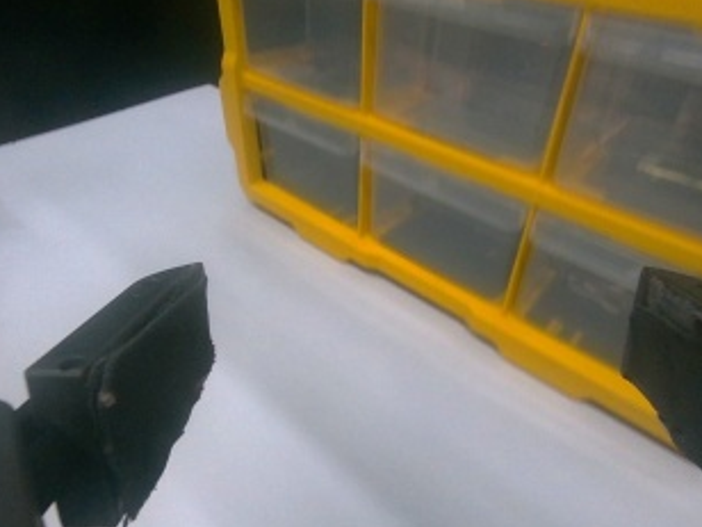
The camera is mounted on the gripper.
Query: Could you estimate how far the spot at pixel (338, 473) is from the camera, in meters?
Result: 0.257 meters
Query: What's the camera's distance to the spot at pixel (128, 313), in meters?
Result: 0.075 meters
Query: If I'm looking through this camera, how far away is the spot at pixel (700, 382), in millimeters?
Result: 73 millimeters
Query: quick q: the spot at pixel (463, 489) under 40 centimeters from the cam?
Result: yep
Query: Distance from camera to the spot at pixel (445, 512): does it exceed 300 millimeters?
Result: nope
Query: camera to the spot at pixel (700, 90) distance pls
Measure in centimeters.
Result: 18.4 centimeters
